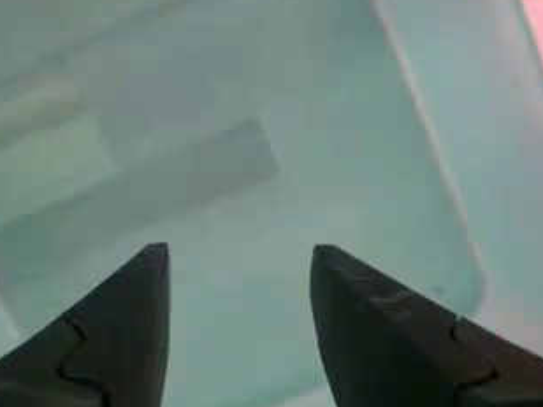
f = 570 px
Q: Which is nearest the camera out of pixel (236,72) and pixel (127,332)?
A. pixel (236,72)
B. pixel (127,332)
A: B. pixel (127,332)
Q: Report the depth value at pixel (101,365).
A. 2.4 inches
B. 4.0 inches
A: A. 2.4 inches
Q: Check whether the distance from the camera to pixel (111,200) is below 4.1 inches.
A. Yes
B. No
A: B. No
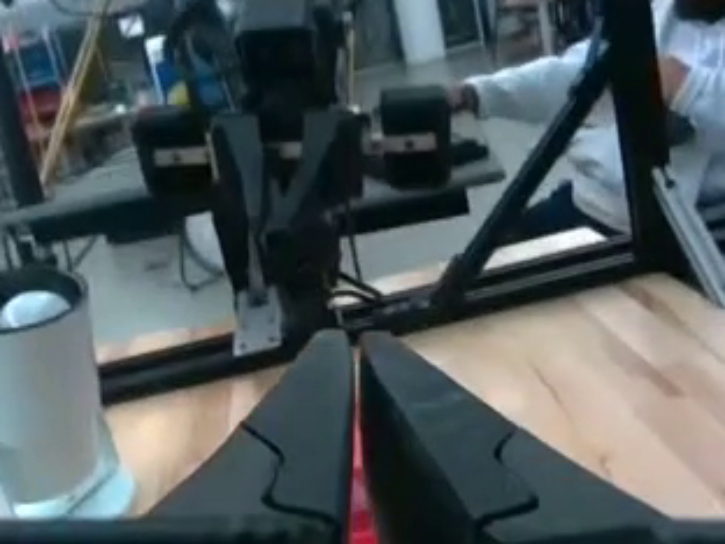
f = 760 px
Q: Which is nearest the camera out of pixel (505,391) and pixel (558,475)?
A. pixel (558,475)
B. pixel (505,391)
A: A. pixel (558,475)
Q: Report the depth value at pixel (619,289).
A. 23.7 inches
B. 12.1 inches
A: A. 23.7 inches
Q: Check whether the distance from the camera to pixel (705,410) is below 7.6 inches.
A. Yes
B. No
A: B. No
